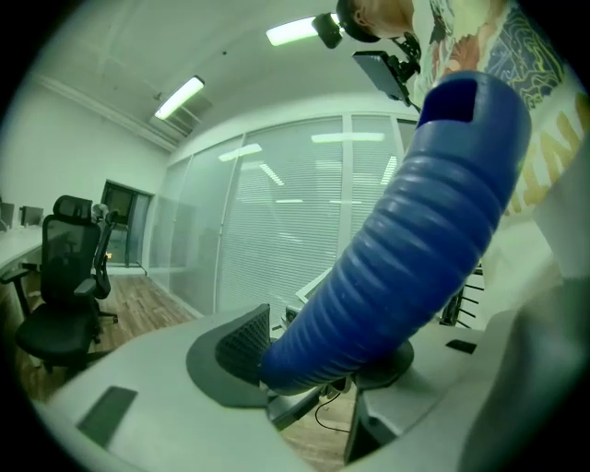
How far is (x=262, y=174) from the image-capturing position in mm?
1333

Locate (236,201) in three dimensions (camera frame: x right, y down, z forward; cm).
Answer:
(-68.1, -37.3, 139.7)

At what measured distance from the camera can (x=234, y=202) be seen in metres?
1.405

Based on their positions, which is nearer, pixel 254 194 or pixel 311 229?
pixel 311 229

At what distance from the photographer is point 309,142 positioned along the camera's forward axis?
1.209 metres

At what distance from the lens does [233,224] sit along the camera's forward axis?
1370mm

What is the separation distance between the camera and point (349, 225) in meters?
1.003

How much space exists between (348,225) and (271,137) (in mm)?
1297

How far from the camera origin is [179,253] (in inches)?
65.51

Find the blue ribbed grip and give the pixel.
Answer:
(406, 248)

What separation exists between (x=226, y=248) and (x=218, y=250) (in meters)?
0.097

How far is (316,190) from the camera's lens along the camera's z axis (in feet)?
3.712

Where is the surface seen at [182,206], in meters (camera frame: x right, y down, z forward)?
(-1.812, -0.466, 1.762)

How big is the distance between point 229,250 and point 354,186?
1332 mm

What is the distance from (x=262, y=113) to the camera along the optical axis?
1.455 metres

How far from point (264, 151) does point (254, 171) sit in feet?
0.858

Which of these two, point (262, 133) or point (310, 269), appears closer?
point (310, 269)

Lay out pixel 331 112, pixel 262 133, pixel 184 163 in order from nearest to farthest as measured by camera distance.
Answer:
1. pixel 331 112
2. pixel 262 133
3. pixel 184 163
